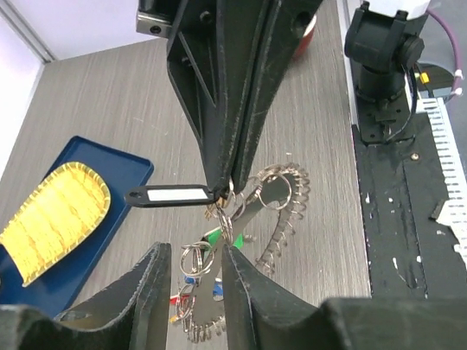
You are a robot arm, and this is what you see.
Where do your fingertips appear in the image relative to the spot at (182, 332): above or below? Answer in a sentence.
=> The fingertips appear above the spot at (182, 332) in the image.
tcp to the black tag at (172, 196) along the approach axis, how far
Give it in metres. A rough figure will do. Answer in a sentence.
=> The black tag at (172, 196) lies ahead of the gripper tips, along the gripper axis, by 0.03 m.
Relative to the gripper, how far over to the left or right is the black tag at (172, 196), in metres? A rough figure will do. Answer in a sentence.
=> Lining my fingers up with the black tag at (172, 196) takes a sideways move of 0.01 m left.
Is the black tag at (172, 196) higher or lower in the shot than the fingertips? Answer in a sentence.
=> In the shot, the black tag at (172, 196) appears higher than the fingertips.
